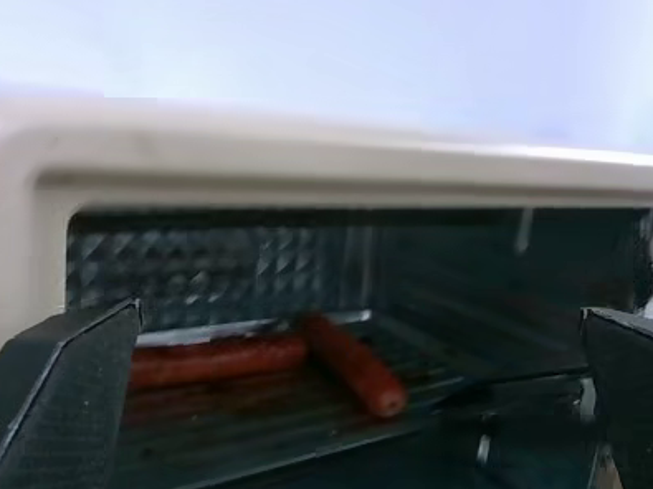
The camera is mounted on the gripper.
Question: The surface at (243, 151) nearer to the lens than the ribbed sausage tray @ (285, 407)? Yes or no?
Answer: Yes.

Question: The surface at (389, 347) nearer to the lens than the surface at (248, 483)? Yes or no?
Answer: No.

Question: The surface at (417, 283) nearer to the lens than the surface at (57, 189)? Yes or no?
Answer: No.

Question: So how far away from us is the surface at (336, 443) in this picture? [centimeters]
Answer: The surface at (336, 443) sits about 31.3 centimeters away.

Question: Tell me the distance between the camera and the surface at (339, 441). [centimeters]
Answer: Depth: 31.5 centimeters.

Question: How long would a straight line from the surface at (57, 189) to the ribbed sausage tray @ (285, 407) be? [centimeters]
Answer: About 24.4 centimeters, straight-line.

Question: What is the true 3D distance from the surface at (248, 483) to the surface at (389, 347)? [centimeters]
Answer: Best guess: 15.7 centimeters.

